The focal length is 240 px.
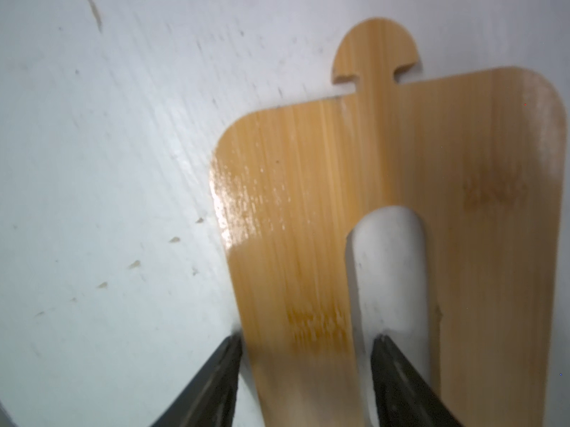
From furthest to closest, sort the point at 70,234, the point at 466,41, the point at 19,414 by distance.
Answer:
the point at 19,414
the point at 70,234
the point at 466,41

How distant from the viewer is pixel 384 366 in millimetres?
76

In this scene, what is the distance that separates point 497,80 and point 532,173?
30 mm

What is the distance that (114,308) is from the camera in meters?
0.099

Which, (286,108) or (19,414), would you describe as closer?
(286,108)

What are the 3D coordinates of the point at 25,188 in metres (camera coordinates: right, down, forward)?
(-0.090, -0.008, 0.090)

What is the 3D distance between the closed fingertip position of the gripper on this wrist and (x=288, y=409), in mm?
25

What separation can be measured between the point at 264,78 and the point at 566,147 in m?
0.100

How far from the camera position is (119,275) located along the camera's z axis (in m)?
0.095

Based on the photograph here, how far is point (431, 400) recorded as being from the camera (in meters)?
0.062

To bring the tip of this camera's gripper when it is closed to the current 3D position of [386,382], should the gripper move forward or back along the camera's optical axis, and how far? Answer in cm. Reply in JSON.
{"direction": "back", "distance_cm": 2.1}

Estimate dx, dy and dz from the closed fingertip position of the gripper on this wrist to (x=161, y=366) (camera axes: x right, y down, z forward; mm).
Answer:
(-58, 9, 8)

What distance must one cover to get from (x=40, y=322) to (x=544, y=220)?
0.623 ft

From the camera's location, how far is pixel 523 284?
79 mm

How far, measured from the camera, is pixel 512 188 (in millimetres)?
73

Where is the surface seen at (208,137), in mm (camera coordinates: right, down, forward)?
(-25, -23, 81)

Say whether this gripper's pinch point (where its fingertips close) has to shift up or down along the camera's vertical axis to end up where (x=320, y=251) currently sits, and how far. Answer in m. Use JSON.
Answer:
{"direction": "up", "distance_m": 0.038}

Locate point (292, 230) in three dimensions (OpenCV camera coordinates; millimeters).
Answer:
(3, 5, 82)

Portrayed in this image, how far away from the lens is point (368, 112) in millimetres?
72

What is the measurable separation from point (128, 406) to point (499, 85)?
18.0 cm

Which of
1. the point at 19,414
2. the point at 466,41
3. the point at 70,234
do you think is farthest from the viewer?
the point at 19,414

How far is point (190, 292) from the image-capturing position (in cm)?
9.4

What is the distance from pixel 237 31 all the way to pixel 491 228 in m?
0.101

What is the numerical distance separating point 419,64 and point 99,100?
0.102 metres

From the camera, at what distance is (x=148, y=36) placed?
7.6cm

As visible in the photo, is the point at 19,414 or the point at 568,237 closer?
the point at 568,237

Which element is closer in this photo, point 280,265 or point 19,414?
point 280,265
